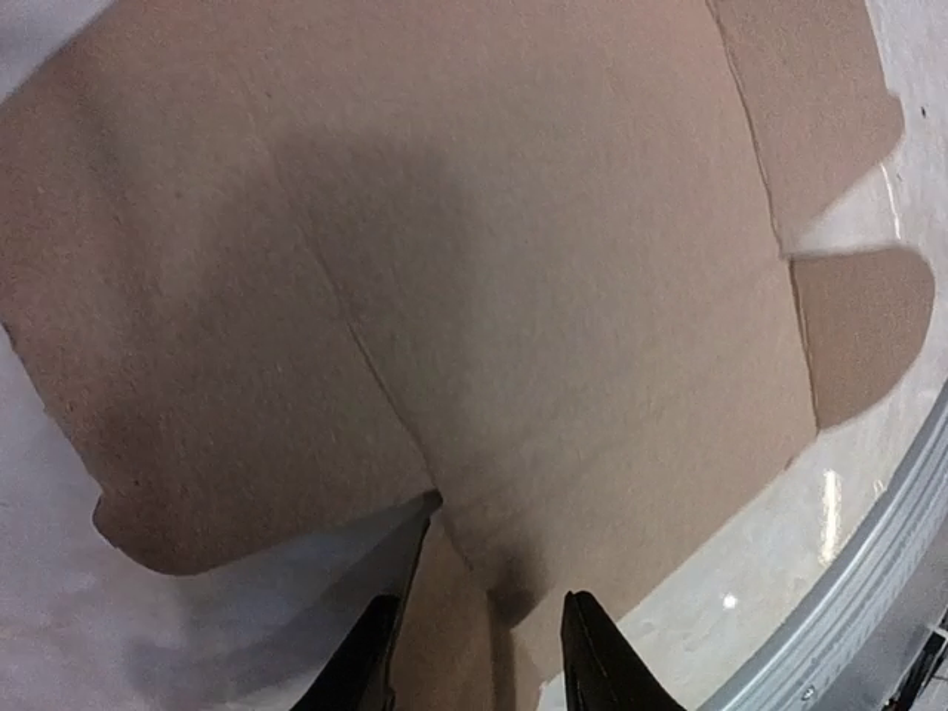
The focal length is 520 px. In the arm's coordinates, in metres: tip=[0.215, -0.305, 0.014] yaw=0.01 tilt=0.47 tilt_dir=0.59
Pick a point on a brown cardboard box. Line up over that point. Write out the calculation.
Brown cardboard box: pixel (344, 255)
Where the gripper would land: (475, 606)
Gap right in the image ≈ -0.019 m
Gap up in the image ≈ 0.068 m
Image right, in the arm's axes = (cos(yaw), sin(yaw)) = (cos(0.01), sin(0.01)) = (1.000, 0.010)
Image up, in the arm's axes = (-sin(yaw), cos(yaw)) = (-0.010, 1.000)
Move = gap right × image right + gap up × image up = -0.019 × (1.000, 0.010) + 0.068 × (-0.010, 1.000) = (-0.020, 0.068) m
Goal = tip + move = (0.215, -0.305) + (-0.020, 0.068) = (0.195, -0.237) m
Length of the move = √((-0.020)² + 0.068²) = 0.071 m
Lined up before the move (within 0.02 m)? 0.071 ≥ 0.02, so no
